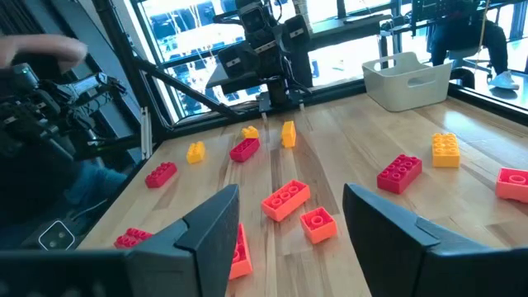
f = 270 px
If a box is put right beside the orange block at [286, 199] on its left-hand side in the picture, is it horizontally closer to the red block at [402, 172] than the orange block at [286, 199] is?
Answer:
No
To stop the orange block at [286, 199] from being pushed sideways into the yellow-orange block at [446, 153], which side of the orange block at [286, 199] should a stopper go on, right or left, as the camera sees it?
Answer:
Right
